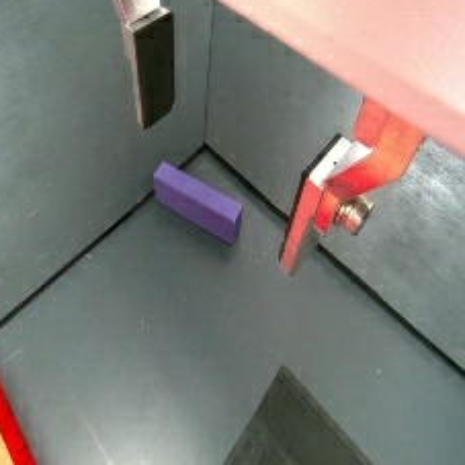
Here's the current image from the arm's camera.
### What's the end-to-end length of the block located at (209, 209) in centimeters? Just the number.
10.1

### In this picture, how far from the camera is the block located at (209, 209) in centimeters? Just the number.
33.3

